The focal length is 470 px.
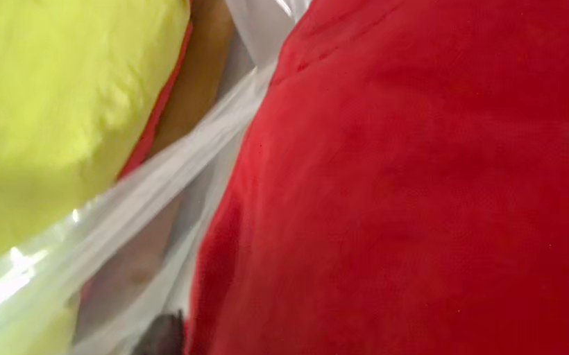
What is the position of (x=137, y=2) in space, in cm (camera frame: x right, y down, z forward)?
(-6.6, -7.4, 19.9)

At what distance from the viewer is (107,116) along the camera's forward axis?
206 millimetres

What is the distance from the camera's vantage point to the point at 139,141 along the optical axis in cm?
22.0

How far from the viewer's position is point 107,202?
16.9cm

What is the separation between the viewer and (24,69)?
22.2 centimetres

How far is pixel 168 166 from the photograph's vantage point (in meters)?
0.17

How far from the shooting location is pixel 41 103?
0.22m

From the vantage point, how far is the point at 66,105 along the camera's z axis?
0.21 m

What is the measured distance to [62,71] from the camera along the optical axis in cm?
20.8

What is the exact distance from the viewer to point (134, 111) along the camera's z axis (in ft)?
0.69

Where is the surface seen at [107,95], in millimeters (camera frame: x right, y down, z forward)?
(-79, -35, 204)
